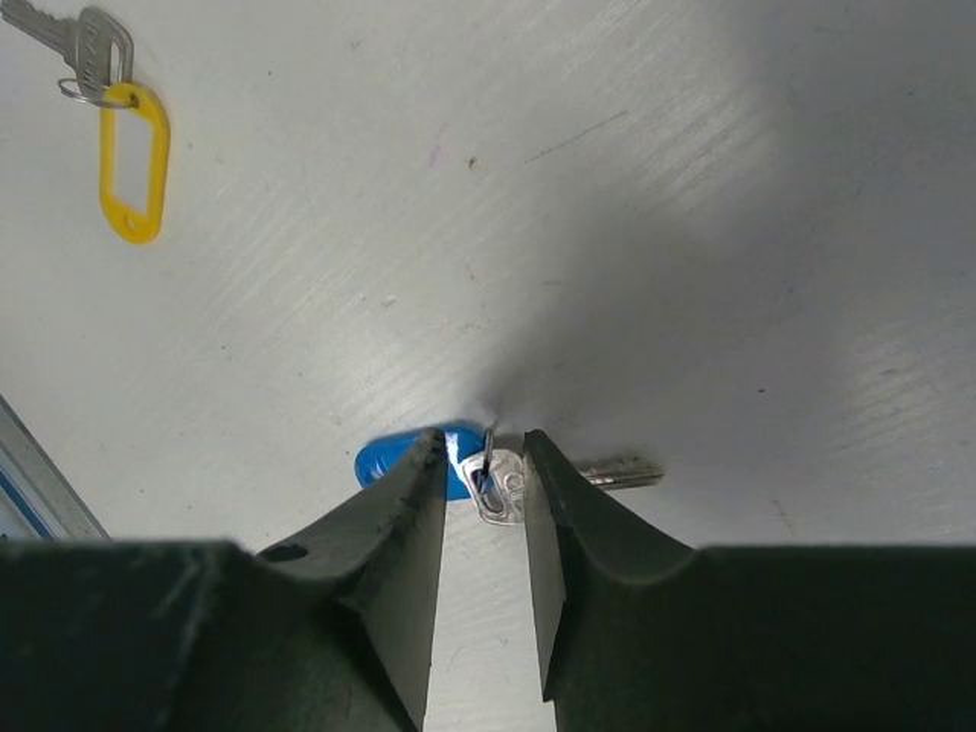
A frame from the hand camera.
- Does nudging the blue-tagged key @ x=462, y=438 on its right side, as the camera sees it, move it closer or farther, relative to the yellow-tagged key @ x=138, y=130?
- Closer
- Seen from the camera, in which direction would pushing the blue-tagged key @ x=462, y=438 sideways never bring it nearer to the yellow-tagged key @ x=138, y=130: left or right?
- Right
